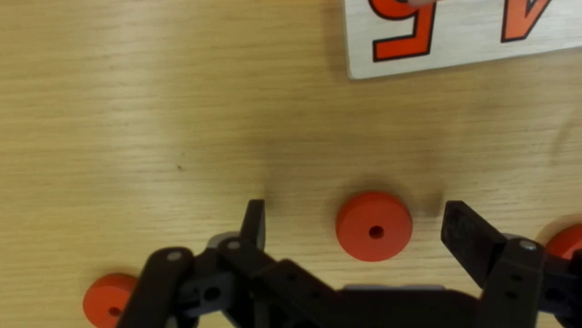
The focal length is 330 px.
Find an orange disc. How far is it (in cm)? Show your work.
Position in the image: (374, 214)
Endpoints: (335, 226), (412, 226)
Size in the image = 412 - 335 = 77 px
Actual size ≈ 3.7 cm
Distance = focal length × actual size / size in the image = 330 × 3.7 / 77 = 15.9 cm
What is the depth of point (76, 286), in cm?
19.1
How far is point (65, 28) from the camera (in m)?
0.139
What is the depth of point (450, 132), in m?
0.152
